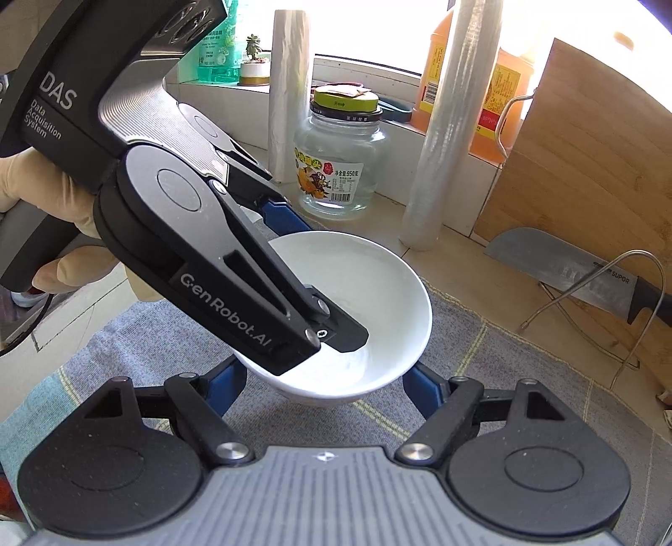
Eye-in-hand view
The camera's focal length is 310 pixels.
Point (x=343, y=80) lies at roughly 456mm from the camera.
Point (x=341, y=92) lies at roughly 280mm from the camera.
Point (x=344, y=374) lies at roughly 159mm from the camera.
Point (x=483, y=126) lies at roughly 290mm from the camera.
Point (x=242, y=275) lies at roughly 89mm from the camera.
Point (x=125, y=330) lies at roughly 226mm from the camera.
